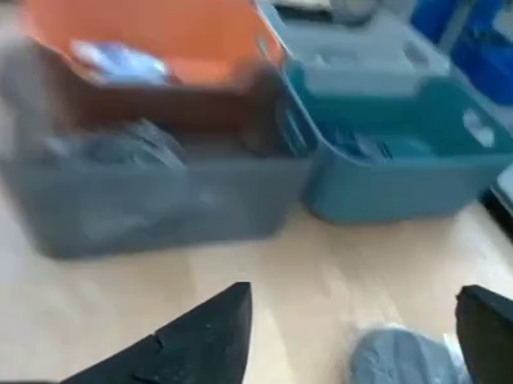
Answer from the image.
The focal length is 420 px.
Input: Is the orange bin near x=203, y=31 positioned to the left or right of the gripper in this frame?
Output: Hmm, left.
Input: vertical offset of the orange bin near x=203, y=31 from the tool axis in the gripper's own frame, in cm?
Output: Move 9.5 centimetres up.
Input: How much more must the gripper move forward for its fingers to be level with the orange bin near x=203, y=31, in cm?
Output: I'd say 39.7 centimetres.
